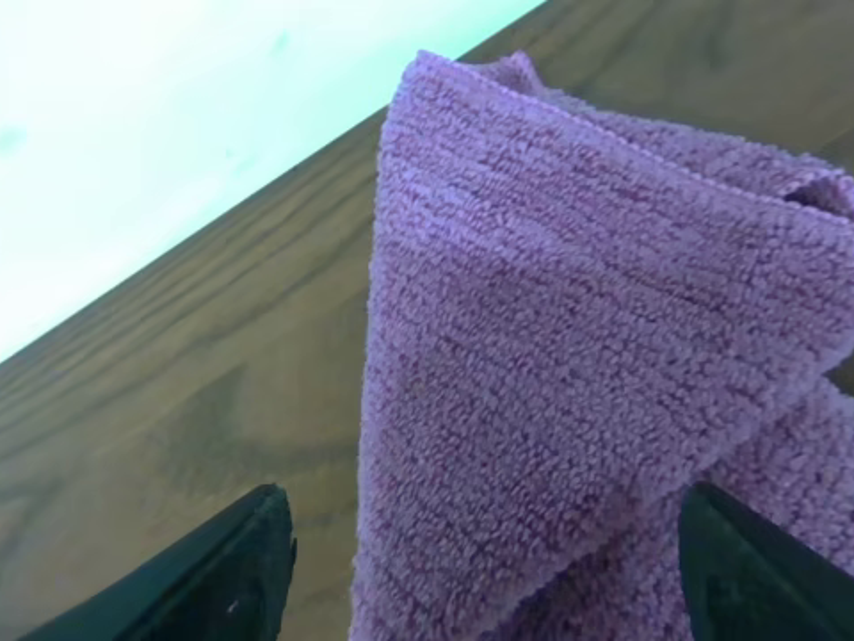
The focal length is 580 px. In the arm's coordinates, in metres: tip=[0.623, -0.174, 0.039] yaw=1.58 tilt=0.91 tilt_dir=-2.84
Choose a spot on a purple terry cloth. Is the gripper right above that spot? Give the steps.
Purple terry cloth: pixel (637, 269)
Spot straight below the gripper: (502, 535)
Offset right in the image ≈ 0.030 m
Offset up in the image ≈ 0.049 m
Image right, in the arm's axes = (cos(yaw), sin(yaw)) = (cos(1.58), sin(1.58)) = (-0.009, 1.000)
Image up, in the arm's axes = (-sin(yaw), cos(yaw)) = (-1.000, -0.009)
Move = offset right · image right + offset up · image up = 0.030 · (-0.009, 1.000) + 0.049 · (-1.000, -0.009) = (-0.049, 0.030) m
Goal = tip + move = (0.623, -0.174) + (-0.049, 0.030) = (0.574, -0.144) m
Length of the move = √((-0.049)² + 0.030²) = 0.057 m
Lined up (within 0.02 m)? 0.057 ≥ 0.02, so no
